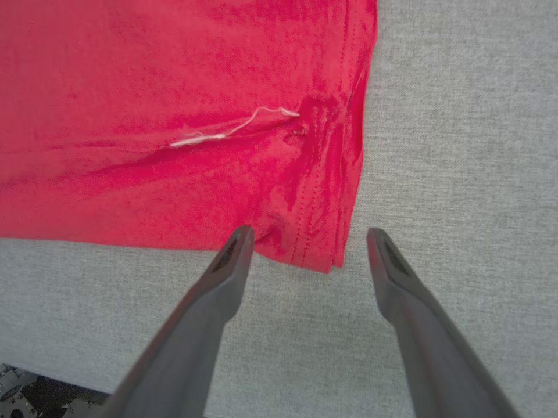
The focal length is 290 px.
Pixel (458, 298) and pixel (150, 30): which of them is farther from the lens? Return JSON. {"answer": "pixel (150, 30)"}
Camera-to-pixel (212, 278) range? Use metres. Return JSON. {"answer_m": 0.082}
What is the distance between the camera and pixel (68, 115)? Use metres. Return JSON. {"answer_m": 0.174}
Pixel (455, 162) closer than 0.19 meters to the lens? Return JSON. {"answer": true}
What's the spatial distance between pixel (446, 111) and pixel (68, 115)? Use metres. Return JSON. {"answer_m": 0.210}
